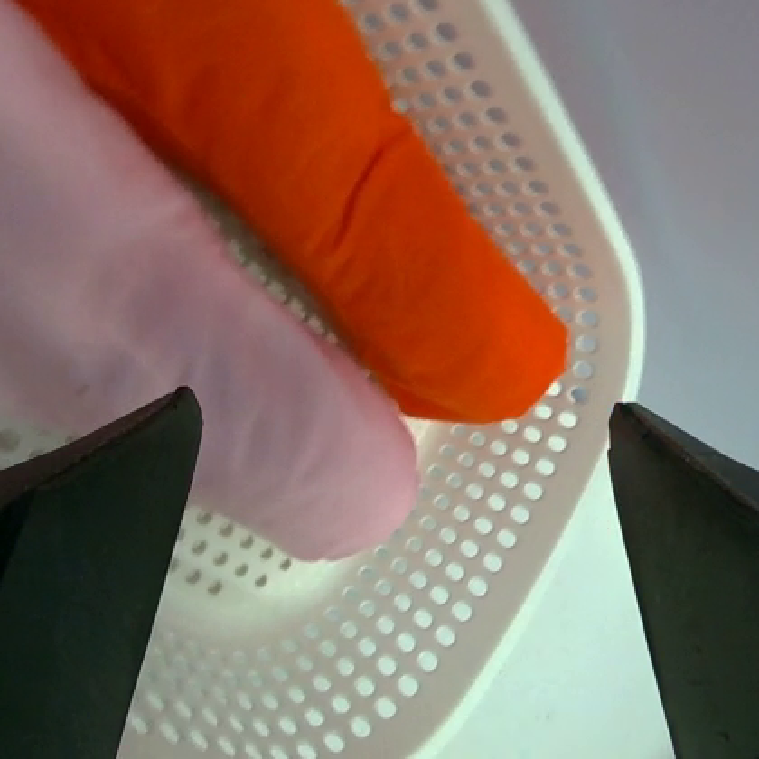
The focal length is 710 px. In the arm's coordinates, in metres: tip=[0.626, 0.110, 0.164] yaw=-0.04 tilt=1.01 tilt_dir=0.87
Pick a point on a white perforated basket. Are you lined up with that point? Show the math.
White perforated basket: at (282, 658)
Spot straight below the gripper: (210, 355)
Offset right in the image ≈ 0.039 m
Offset up in the image ≈ -0.132 m
Image right, in the arm's axes = (cos(yaw), sin(yaw)) = (cos(-0.04), sin(-0.04)) = (0.999, -0.040)
Image up, in the arm's axes = (-sin(yaw), cos(yaw)) = (0.040, 0.999)
Move = offset right × image right + offset up × image up = 0.039 × (0.999, -0.040) + (-0.132) × (0.040, 0.999) = (0.034, -0.133) m
Goal = tip + move = (0.626, 0.110) + (0.034, -0.133) = (0.660, -0.023) m
Length of the move = √(0.034² + (-0.133)²) = 0.137 m
Lined up (within 0.02 m)? 0.137 ≥ 0.02, so no
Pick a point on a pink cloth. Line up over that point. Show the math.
Pink cloth: at (46, 281)
Spot straight below the gripper: (210, 355)
Offset right in the image ≈ -0.043 m
Offset up in the image ≈ 0.023 m
Image right, in the arm's axes = (cos(yaw), sin(yaw)) = (cos(-0.04), sin(-0.04)) = (0.999, -0.040)
Image up, in the arm's axes = (-sin(yaw), cos(yaw)) = (0.040, 0.999)
Move = offset right × image right + offset up × image up = -0.043 × (0.999, -0.040) + 0.023 × (0.040, 0.999) = (-0.042, 0.025) m
Goal = tip + move = (0.626, 0.110) + (-0.042, 0.025) = (0.584, 0.135) m
Length of the move = √((-0.042)² + 0.025²) = 0.049 m
Lined up already (within 0.02 m)? 0.049 ≥ 0.02, so no
